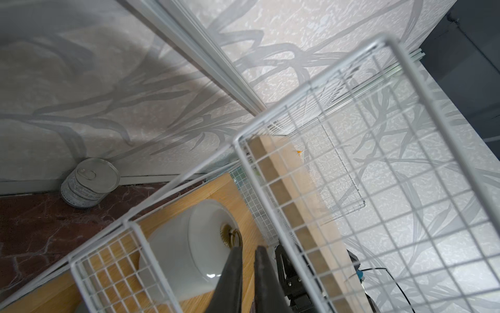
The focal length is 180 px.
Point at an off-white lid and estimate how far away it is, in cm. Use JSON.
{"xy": [96, 174], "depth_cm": 34.9}
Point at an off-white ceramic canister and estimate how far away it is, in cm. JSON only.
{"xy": [191, 241], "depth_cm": 14.8}
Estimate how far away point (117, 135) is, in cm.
33.7
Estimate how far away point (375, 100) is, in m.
0.719
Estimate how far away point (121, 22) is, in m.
0.187
